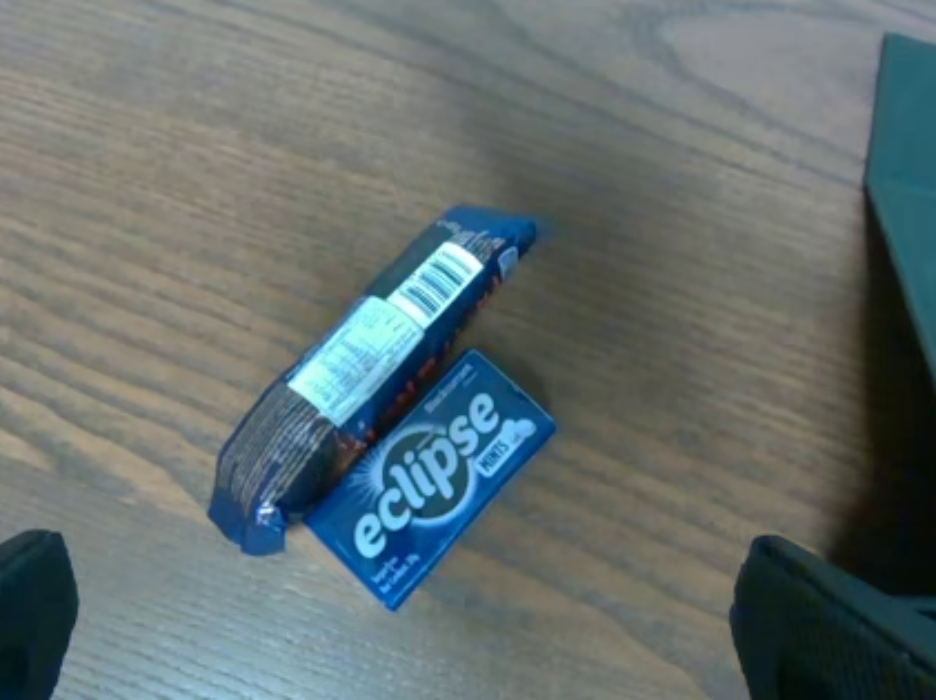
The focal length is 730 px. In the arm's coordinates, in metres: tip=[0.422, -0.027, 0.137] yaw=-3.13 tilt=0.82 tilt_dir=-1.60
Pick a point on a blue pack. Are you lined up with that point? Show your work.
Blue pack: at (410, 496)
Where the gripper would land if lowered vertically: (378, 587)
Error right in the image ~ 0.009 m
Error up in the image ~ 0.026 m
Image right, in the arm's axes = (cos(yaw), sin(yaw)) = (cos(-3.13), sin(-3.13)) = (-1.000, -0.012)
Image up, in the arm's axes = (-sin(yaw), cos(yaw)) = (0.012, -1.000)
Move = error right * image right + error up * image up = 0.009 * (-1.000, -0.012) + 0.026 * (0.012, -1.000) = (-0.009, -0.026) m
New position = tip + move = (0.422, -0.027) + (-0.009, -0.026) = (0.413, -0.053) m
Distance to move = sqrt((-0.009)**2 + (-0.026)**2) = 0.028 m
Lined up (within 0.02 m)? 0.028 >= 0.02, so no
